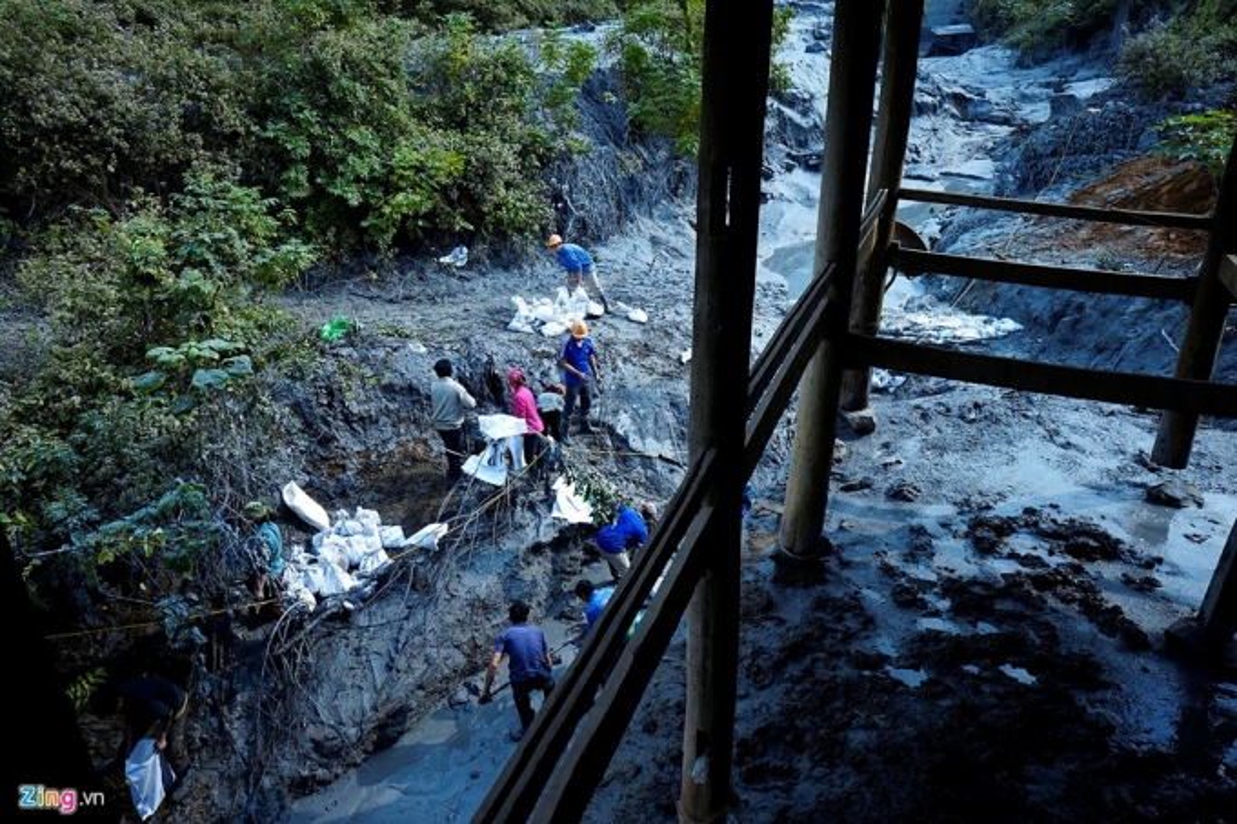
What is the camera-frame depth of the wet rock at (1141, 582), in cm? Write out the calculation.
Edges: (1121, 581), (1162, 584)
Real span across the view ≈ 26.6 cm
Apparent span = √((1162 - 1121)² + (584 - 581)²) = 41 px
Focal length ≈ 730 px
Distance from the camera = focal length · real span / apparent span = 730 · 26.6 / 41 = 473.6 cm
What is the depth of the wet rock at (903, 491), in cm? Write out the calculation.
Edges: (887, 488), (921, 494)
Real span across the view ≈ 28.4 cm
Apparent span = √((921 - 887)² + (494 - 488)²) = 35 px
Distance from the camera = focal length · real span / apparent span = 730 · 28.4 / 35 = 592.3 cm
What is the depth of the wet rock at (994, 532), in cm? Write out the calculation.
Edges: (967, 530), (1015, 530)
Real span across the view ≈ 35.8 cm
Apparent span = 1015 - 967 = 48 px
Distance from the camera = focal length · real span / apparent span = 730 · 35.8 / 48 = 544.5 cm
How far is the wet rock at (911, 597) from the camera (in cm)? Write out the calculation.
Edges: (891, 596), (923, 596)
Real span across the view ≈ 21.4 cm
Apparent span = 923 - 891 = 32 px
Distance from the camera = focal length · real span / apparent span = 730 · 21.4 / 32 = 488.2 cm
